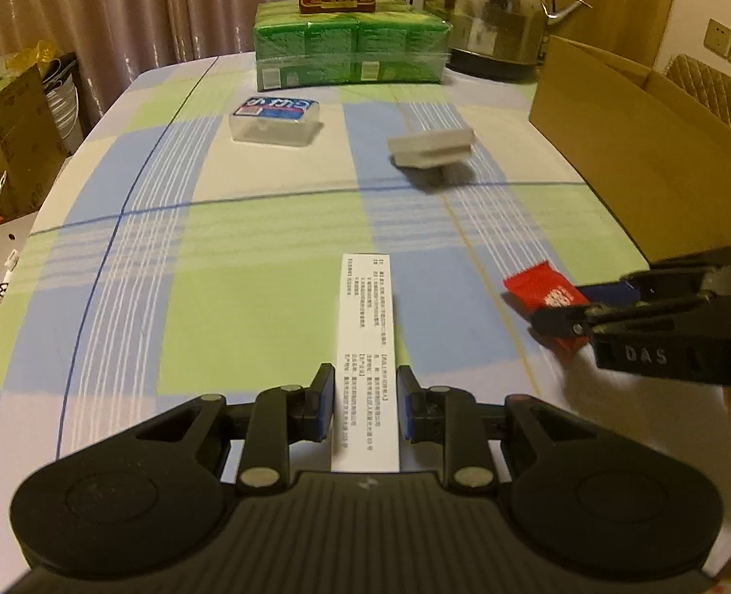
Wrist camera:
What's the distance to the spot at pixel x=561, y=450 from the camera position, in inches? ~2.5 inches
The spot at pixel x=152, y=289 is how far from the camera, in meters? ~0.228 meters
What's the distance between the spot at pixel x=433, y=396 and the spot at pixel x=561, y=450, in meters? ~0.048 meters
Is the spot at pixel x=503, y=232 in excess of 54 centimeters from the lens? no
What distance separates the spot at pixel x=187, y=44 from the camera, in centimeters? ~104.3 centimeters
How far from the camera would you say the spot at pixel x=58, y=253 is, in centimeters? ~24.1 centimeters
